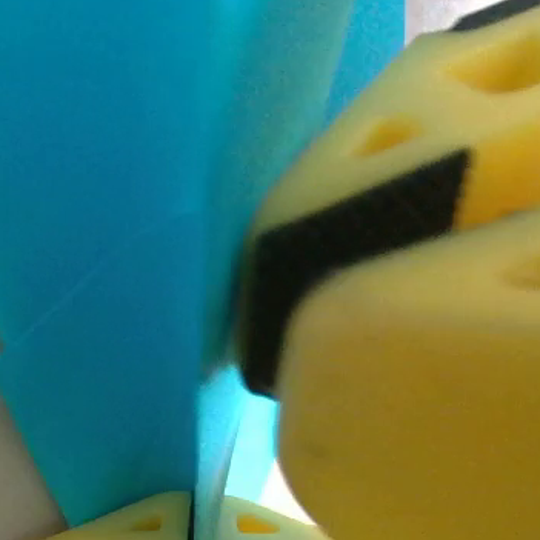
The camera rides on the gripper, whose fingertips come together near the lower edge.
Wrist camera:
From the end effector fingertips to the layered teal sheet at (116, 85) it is 7 centimetres.
